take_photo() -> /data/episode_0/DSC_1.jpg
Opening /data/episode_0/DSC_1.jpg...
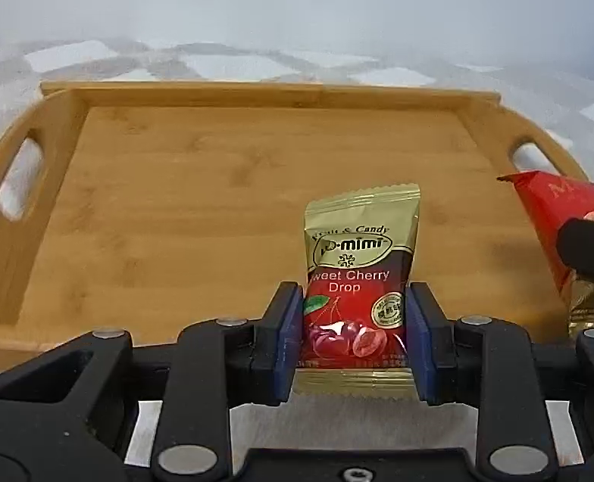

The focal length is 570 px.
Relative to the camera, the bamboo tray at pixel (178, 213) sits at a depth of 12.6 inches.
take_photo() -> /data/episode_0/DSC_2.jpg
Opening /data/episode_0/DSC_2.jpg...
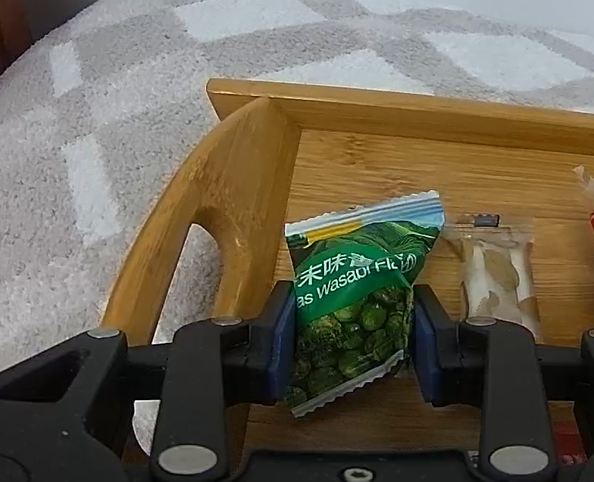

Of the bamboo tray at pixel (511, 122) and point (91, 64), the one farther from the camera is point (91, 64).
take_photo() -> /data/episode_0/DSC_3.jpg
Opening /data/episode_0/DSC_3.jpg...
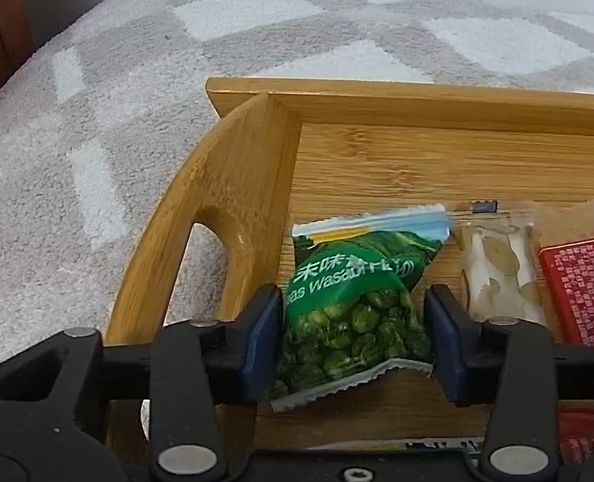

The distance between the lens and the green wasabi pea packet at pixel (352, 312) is 5.8 inches.
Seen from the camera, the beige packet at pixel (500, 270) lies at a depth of 6.5 inches.
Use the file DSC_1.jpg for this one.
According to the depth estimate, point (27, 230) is 11.2 inches from the camera.
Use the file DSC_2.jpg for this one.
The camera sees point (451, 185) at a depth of 8.5 inches.
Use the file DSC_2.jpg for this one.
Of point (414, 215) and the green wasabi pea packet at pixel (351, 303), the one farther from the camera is point (414, 215).
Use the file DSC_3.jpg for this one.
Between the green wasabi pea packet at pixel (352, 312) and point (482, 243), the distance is 2.1 inches.
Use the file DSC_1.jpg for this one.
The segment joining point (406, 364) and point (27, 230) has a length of 9.0 inches.
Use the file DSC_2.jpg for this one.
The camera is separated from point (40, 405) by 2.9 inches.
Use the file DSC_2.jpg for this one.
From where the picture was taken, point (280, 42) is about 12.8 inches away.
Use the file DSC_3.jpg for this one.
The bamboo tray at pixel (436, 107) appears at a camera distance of 9.0 inches.
